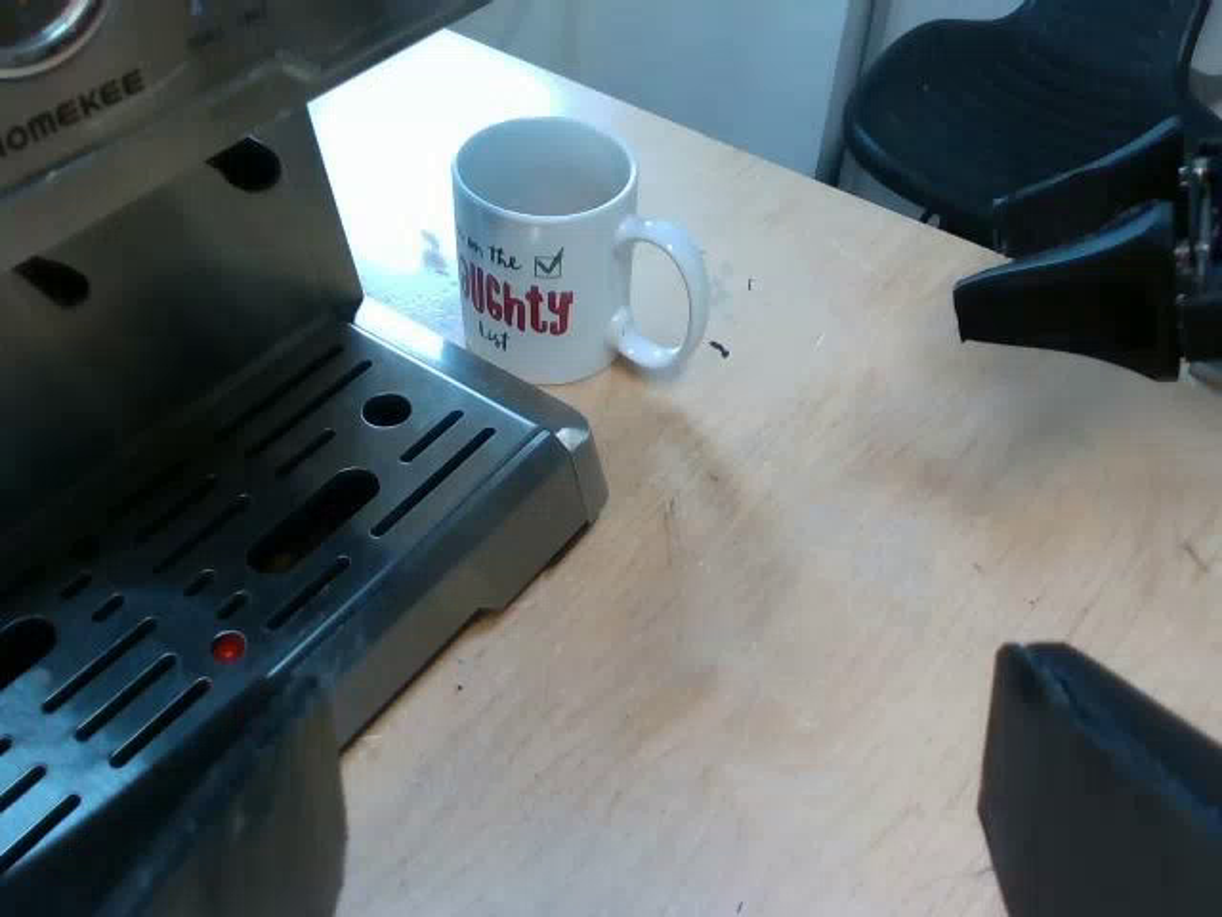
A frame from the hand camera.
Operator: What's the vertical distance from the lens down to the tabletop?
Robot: Around 369 mm
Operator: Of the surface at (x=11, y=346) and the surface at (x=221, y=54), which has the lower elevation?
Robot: The surface at (x=11, y=346)
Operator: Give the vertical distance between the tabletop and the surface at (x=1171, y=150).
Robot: Around 150 mm
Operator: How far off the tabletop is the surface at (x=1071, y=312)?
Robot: Around 131 mm
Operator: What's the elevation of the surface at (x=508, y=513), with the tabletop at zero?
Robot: Around 52 mm
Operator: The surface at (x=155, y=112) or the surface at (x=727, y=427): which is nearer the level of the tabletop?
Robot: The surface at (x=727, y=427)
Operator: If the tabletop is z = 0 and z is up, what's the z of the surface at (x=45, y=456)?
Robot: Around 81 mm
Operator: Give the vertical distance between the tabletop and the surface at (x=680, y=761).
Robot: Around 0 mm
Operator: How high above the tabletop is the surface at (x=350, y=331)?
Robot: Around 57 mm
